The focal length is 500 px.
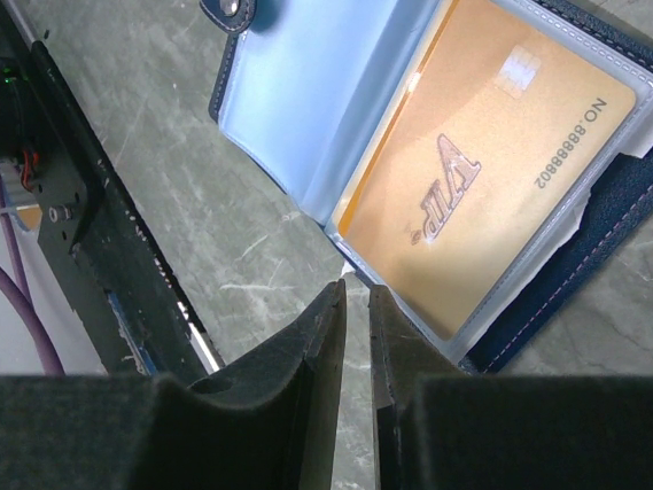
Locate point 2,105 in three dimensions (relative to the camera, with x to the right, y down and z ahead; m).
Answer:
(-0.199, -0.087, 0.324)

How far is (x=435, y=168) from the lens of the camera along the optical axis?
0.459ft

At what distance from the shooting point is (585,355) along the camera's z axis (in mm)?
132

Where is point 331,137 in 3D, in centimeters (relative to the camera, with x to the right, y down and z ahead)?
(0.2, -3.6, 16.5)

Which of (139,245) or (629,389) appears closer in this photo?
(629,389)

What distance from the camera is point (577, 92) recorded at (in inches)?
4.33

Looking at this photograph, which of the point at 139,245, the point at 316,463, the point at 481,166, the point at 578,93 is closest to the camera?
the point at 316,463

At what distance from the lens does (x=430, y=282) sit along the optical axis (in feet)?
0.491

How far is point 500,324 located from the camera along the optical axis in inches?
5.66

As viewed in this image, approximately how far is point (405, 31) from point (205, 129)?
12.0cm

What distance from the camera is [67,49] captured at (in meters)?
0.311

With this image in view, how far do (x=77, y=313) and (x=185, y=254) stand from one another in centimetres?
15.2

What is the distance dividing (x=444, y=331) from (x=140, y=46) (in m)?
0.207

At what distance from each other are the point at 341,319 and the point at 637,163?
0.082m

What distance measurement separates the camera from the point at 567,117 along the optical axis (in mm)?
112

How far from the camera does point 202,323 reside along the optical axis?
26.8cm

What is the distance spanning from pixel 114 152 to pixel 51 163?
62mm

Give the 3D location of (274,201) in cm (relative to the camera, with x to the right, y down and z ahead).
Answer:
(-2.1, -1.8, 20.9)

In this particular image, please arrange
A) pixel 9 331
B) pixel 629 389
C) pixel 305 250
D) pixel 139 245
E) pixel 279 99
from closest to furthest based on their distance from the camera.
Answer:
1. pixel 629 389
2. pixel 279 99
3. pixel 305 250
4. pixel 139 245
5. pixel 9 331

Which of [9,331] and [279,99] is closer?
[279,99]

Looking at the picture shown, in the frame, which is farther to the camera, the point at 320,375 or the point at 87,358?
the point at 87,358

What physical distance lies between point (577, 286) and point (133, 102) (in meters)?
0.236

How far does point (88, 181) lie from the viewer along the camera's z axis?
1.003ft
